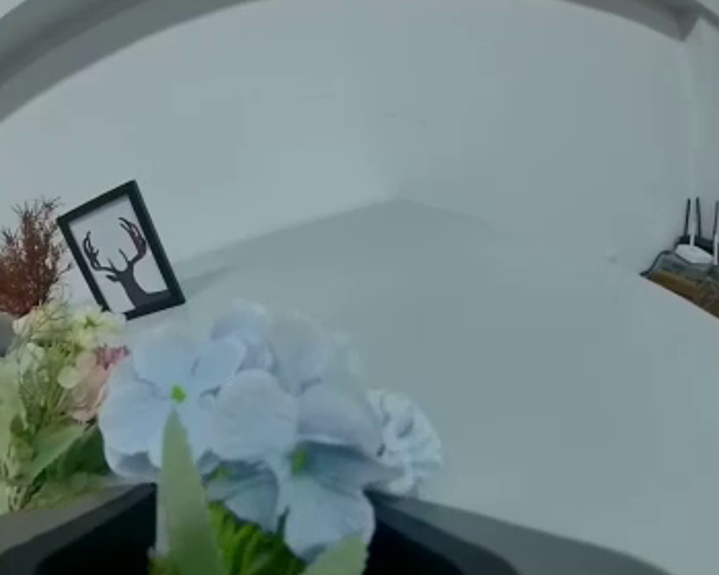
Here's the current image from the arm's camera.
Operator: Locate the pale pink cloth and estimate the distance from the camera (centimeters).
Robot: I don't see any pale pink cloth in this image.
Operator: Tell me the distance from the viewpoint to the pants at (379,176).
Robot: This photo doesn't show any pants.
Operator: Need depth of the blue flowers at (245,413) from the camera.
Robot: about 6.6 cm
